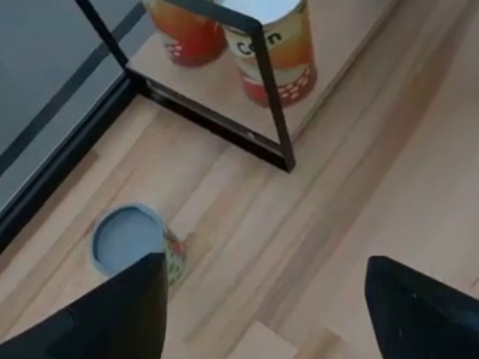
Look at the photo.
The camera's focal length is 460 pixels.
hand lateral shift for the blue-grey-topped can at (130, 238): 0.10 meters to the left
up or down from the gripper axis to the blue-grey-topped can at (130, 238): down
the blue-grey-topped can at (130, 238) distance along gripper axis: 0.25 meters
